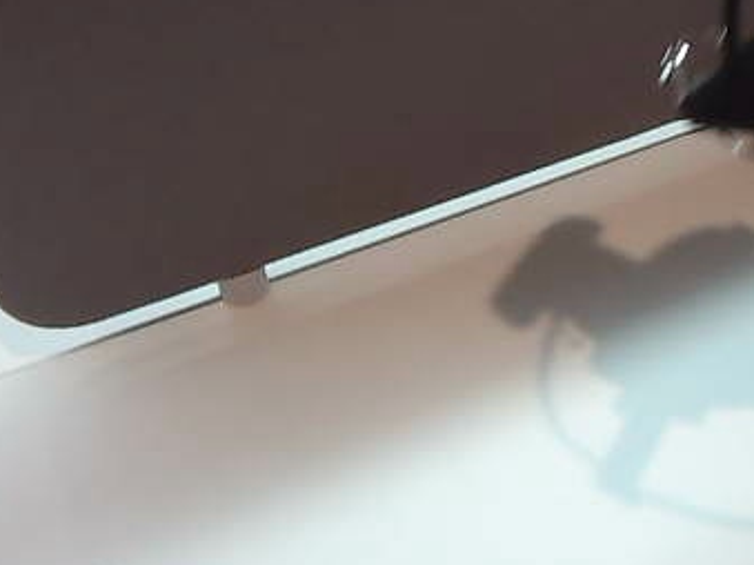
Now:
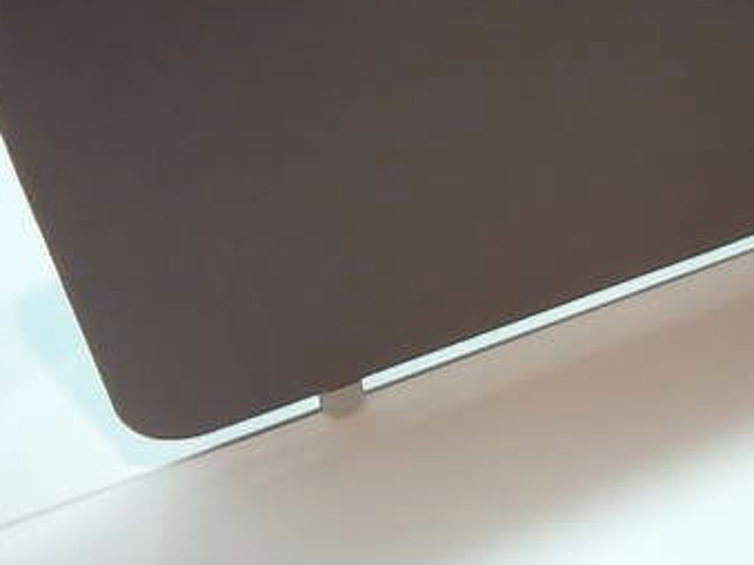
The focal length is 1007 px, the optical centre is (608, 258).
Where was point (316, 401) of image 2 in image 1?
[216, 289]
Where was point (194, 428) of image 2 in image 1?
[83, 315]
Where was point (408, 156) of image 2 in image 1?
[304, 26]
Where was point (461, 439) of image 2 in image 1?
[369, 328]
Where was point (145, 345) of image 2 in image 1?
[20, 227]
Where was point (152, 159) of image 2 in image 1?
[16, 19]
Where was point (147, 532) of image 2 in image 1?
[33, 425]
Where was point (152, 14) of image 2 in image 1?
out of view
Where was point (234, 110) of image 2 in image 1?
out of view
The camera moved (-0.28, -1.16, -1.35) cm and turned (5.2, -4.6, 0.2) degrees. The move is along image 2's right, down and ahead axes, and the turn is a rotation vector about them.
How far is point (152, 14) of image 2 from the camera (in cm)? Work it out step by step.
In image 1: out of view, so can't triangulate
Estimated depth ~ 37.3 cm
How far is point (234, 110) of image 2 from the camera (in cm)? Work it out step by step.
In image 1: out of view, so can't triangulate
Estimated depth ~ 40.9 cm
